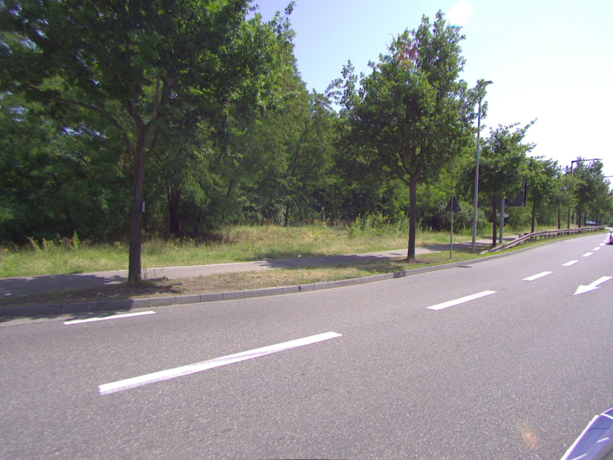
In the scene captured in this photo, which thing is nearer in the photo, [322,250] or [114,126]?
[114,126]

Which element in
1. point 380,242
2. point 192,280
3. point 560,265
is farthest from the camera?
point 380,242

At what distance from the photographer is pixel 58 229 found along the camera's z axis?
54.4 feet

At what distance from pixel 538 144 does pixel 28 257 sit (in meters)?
25.4

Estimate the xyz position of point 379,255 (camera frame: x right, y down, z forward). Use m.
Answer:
(3.27, 1.10, 17.03)

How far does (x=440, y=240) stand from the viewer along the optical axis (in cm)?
2668

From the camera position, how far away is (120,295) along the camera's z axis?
25.3 feet

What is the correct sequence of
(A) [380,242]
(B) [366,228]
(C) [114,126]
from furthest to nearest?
(B) [366,228] > (A) [380,242] > (C) [114,126]

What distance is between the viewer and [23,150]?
14.2 meters

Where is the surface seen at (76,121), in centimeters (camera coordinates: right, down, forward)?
(-464, -211, 768)

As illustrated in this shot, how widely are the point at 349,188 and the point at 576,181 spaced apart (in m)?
27.2

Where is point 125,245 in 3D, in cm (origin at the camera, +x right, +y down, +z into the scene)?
(-775, 65, 1629)

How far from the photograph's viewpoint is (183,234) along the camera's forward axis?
19839 millimetres

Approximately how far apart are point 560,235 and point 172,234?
123 feet

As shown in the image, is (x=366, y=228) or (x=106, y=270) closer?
(x=106, y=270)

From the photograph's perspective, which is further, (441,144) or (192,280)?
(441,144)

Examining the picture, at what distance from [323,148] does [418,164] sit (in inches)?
459

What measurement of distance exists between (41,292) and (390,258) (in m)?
11.6

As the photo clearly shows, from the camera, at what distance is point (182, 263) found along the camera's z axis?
494 inches

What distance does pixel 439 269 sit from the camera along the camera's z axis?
1398 centimetres

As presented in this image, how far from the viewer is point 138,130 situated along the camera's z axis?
828 cm

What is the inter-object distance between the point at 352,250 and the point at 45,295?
44.0ft

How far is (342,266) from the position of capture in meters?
12.7
